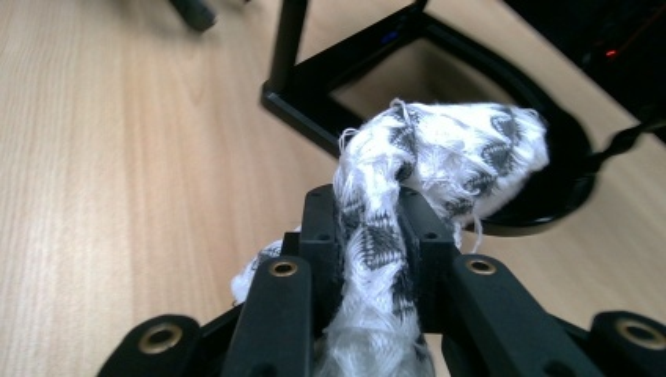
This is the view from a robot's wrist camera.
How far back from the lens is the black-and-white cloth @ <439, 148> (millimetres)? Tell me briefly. The camera sees the black-and-white cloth @ <439, 148> at a depth of 100mm.
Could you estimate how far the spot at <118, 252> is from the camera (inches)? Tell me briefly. The camera sees the spot at <118, 252> at a depth of 6in.
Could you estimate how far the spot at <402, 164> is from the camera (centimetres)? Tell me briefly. The spot at <402, 164> has a depth from the camera of 10cm.
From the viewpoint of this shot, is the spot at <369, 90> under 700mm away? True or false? True.
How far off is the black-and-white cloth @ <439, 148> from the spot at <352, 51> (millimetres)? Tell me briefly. The black-and-white cloth @ <439, 148> lies at a distance from the spot at <352, 51> of about 223mm.
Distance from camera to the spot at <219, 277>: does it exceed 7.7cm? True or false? True.
